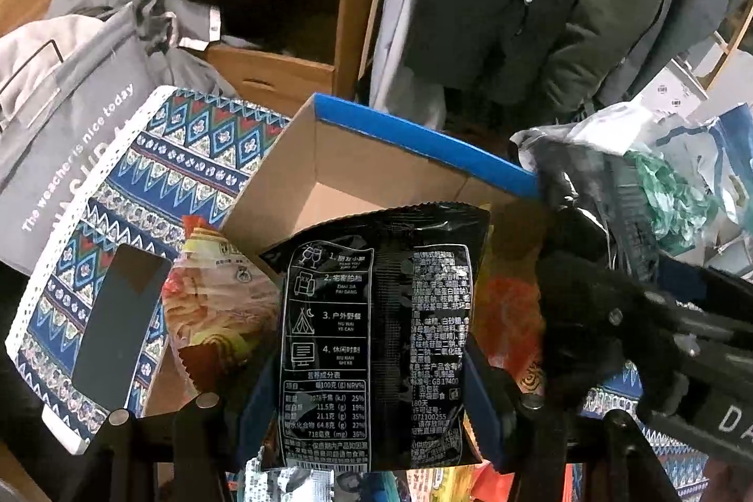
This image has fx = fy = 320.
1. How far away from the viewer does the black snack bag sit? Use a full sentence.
The range from the camera to the black snack bag is 4.0 inches.
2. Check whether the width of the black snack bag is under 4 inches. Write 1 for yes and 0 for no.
1
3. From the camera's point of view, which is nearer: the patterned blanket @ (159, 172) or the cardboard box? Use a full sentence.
Between the patterned blanket and the cardboard box, the lens is nearest to the cardboard box.
